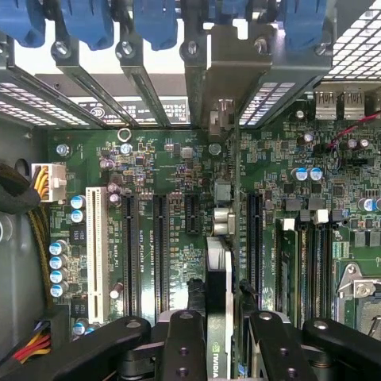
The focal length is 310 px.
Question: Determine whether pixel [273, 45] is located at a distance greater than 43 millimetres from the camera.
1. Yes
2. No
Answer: 1.

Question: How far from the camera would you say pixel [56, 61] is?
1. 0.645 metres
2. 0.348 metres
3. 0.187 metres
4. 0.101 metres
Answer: 4.

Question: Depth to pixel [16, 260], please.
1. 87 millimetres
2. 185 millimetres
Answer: 2.

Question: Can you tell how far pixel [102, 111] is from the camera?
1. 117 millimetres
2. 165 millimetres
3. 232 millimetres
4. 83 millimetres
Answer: 2.

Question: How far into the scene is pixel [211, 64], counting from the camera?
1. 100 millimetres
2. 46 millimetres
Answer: 1.

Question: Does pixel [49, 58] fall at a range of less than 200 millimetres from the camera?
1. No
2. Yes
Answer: 2.

